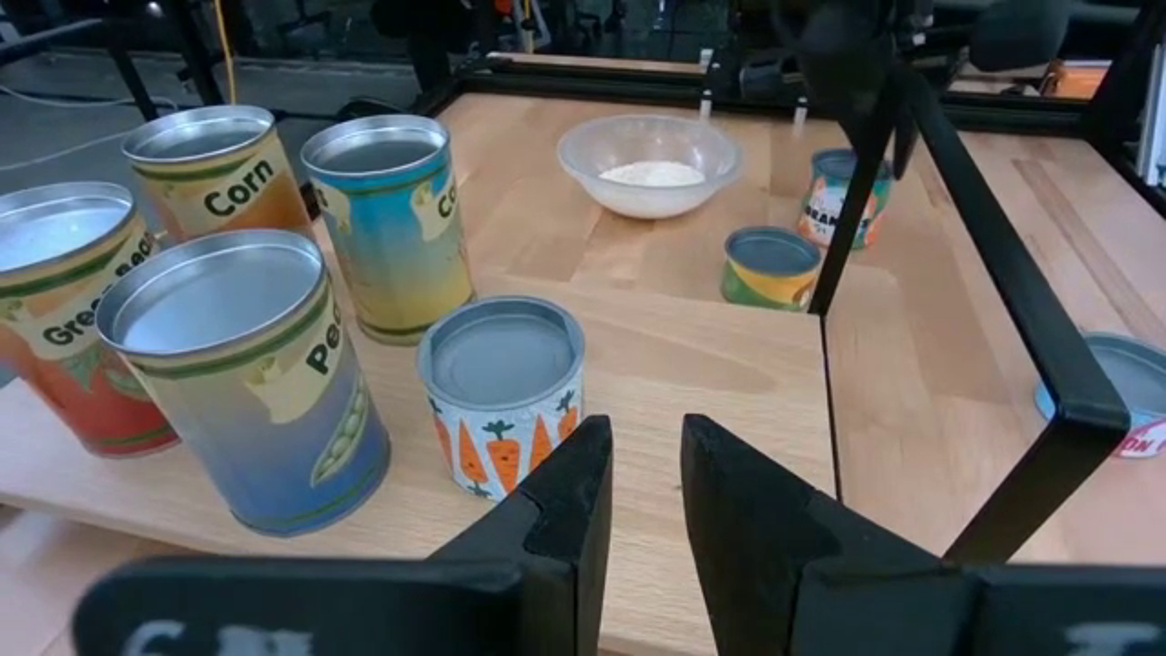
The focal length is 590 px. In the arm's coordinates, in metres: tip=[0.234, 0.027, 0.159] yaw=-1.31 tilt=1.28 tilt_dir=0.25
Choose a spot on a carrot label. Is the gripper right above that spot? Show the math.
Carrot label: pixel (507, 438)
Going straight down, the gripper lands: below the picture
Error right in the picture ≈ -0.038 m
Error up in the picture ≈ 0.070 m
Picture right, in the arm's axes = (cos(yaw), sin(yaw)) = (cos(-1.31), sin(-1.31)) = (0.258, -0.966)
Picture up, in the arm's axes = (-sin(yaw), cos(yaw)) = (0.966, 0.258)
Move = error right × picture right + error up × picture up = -0.038 × (0.258, -0.966) + 0.070 × (0.966, 0.258) = (0.058, 0.055) m
Goal = tip + move = (0.234, 0.027) + (0.058, 0.055) = (0.292, 0.082) m
Length of the move = √(0.058² + 0.055²) = 0.080 m
Lined up (within 0.02 m)? 0.080 ≥ 0.02, so no
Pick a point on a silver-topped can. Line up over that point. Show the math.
Silver-topped can: pixel (221, 327)
Going straight down, the gripper lands: below the picture
Error right in the picture ≈ -0.123 m
Error up in the picture ≈ 0.070 m
Picture right, in the arm's axes = (cos(yaw), sin(yaw)) = (cos(-1.31), sin(-1.31)) = (0.258, -0.966)
Picture up, in the arm's axes = (-sin(yaw), cos(yaw)) = (0.966, 0.258)
Move = error right × picture right + error up × picture up = -0.123 × (0.258, -0.966) + 0.070 × (0.966, 0.258) = (0.036, 0.137) m
Goal = tip + move = (0.234, 0.027) + (0.036, 0.137) = (0.270, 0.164) m
Length of the move = √(0.036² + 0.137²) = 0.142 m
Lined up before moving (within 0.02 m)? 0.142 ≥ 0.02, so no
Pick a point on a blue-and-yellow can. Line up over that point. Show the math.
Blue-and-yellow can: pixel (378, 161)
Going straight down, the gripper lands: below the picture
Error right in the picture ≈ -0.108 m
Error up in the picture ≈ 0.192 m
Picture right, in the arm's axes = (cos(yaw), sin(yaw)) = (cos(-1.31), sin(-1.31)) = (0.258, -0.966)
Picture up, in the arm's axes = (-sin(yaw), cos(yaw)) = (0.966, 0.258)
Move = error right × picture right + error up × picture up = -0.108 × (0.258, -0.966) + 0.192 × (0.966, 0.258) = (0.158, 0.154) m
Goal = tip + move = (0.234, 0.027) + (0.158, 0.154) = (0.392, 0.181) m
Length of the move = √(0.158² + 0.154²) = 0.221 m
Lined up before moving (within 0.02 m)? 0.221 ≥ 0.02, so no
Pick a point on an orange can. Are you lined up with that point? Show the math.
Orange can: pixel (208, 157)
Going straight down, the gripper lands: below the picture
Error right in the picture ≈ -0.183 m
Error up in the picture ≈ 0.186 m
Picture right, in the arm's axes = (cos(yaw), sin(yaw)) = (cos(-1.31), sin(-1.31)) = (0.258, -0.966)
Picture up, in the arm's axes = (-sin(yaw), cos(yaw)) = (0.966, 0.258)
Move = error right × picture right + error up × picture up = -0.183 × (0.258, -0.966) + 0.186 × (0.966, 0.258) = (0.132, 0.225) m
Goal = tip + move = (0.234, 0.027) + (0.132, 0.225) = (0.366, 0.252) m
Length of the move = √(0.132² + 0.225²) = 0.261 m
Lined up (within 0.02 m)? 0.261 ≥ 0.02, so no
